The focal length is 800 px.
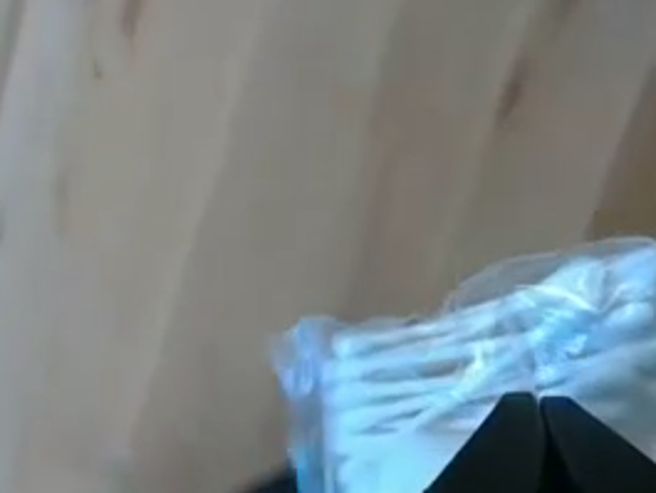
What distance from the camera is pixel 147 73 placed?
309mm

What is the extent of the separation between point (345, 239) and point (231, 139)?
0.179 ft

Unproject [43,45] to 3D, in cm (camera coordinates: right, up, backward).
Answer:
(-10.2, 7.3, -32.0)

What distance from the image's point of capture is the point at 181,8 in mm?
304

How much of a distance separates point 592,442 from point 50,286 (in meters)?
0.28

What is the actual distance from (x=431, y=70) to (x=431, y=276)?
71 mm

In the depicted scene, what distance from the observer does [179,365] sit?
0.31 m

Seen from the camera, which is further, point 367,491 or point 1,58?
point 1,58

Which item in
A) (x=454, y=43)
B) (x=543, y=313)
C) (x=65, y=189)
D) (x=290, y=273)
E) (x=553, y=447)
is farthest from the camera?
(x=65, y=189)

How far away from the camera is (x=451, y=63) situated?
0.28 m

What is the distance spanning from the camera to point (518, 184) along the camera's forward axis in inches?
10.76

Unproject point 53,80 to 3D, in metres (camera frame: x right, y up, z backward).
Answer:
(-0.099, 0.060, -0.320)

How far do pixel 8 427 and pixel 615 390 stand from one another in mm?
266

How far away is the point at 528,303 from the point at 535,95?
135 millimetres

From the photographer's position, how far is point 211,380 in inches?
12.20

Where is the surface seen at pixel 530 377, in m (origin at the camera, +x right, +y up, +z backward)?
(0.039, -0.025, -0.148)

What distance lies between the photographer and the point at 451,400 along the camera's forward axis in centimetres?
15.3

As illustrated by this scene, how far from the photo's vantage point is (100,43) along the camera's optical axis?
1.029 ft

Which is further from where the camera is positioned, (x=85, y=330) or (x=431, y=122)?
(x=85, y=330)

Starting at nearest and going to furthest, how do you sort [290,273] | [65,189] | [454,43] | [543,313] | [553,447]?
[553,447] → [543,313] → [454,43] → [290,273] → [65,189]

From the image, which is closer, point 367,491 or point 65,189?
point 367,491

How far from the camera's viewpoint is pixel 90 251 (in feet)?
1.05

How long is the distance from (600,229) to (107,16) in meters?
0.19
